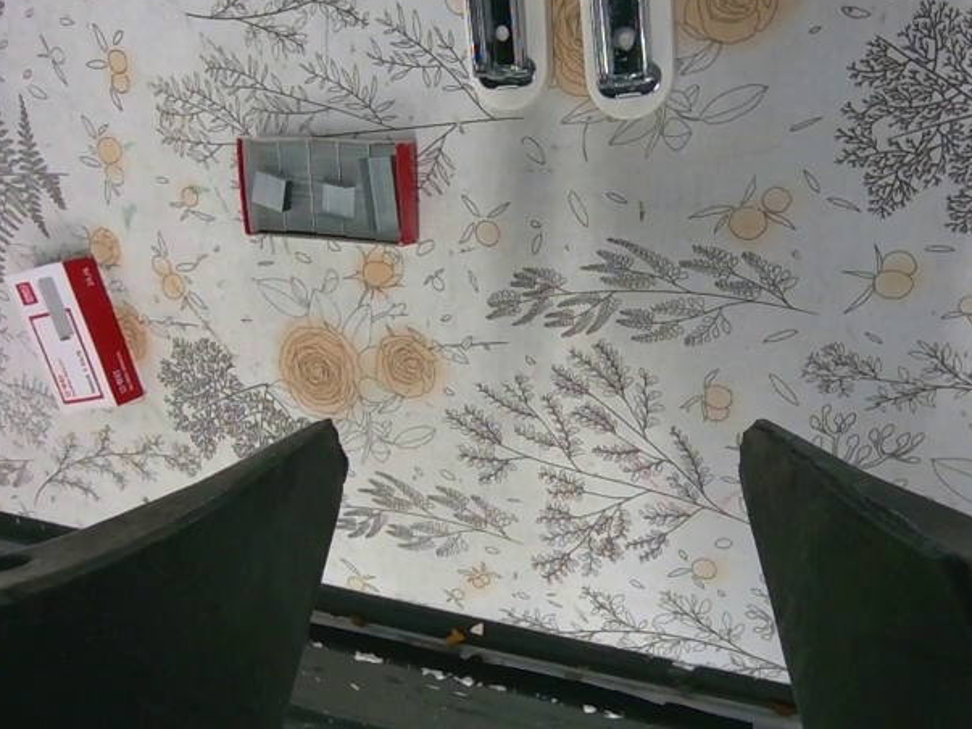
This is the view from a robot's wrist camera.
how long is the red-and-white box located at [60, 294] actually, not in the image I'd say 6.6 centimetres.
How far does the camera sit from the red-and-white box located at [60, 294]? It's about 30.3 centimetres away.
